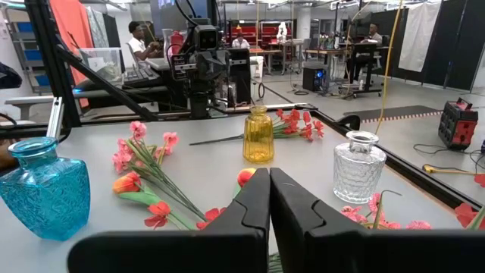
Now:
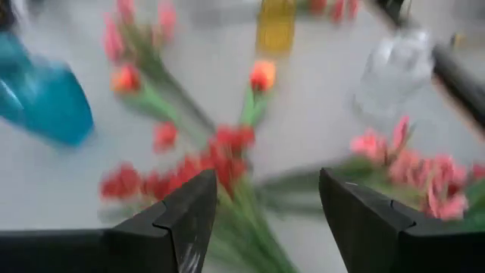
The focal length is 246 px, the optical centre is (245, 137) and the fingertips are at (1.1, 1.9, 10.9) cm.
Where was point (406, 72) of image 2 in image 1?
[365, 157]
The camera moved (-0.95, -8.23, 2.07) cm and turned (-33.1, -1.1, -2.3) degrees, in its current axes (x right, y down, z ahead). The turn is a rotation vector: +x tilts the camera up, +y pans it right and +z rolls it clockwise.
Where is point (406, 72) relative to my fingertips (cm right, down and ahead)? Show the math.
Match in image 1: (365, 157)
Lens distortion: small
Corrected for the turn = (365, 157) rotated by (33.1, 1.1, 2.3) degrees = (389, 9)
Parallax in y = 9 - 72 = -63 px
Pixels from centre = 9 - 137 = -128 px
Depth = (focal length * move down - pixels from centre * move ahead) / parallax = (246 * (-8.23) - (-128) * 2.07) / (-63) = (-2024.58 - (-264.96)) / (-63) = -1759.62 / (-63) = 27.9 cm
Right of the camera: about 18.5 cm
Down from the camera: about -7.5 cm
From the fingertips = (right, down, depth) - fingertips = (18.5, -7.5, 27.9) - (1.1, 1.9, 10.9) = (17.4, -9.4, 17.0) cm
Would the fingertips close on that exact spot? no
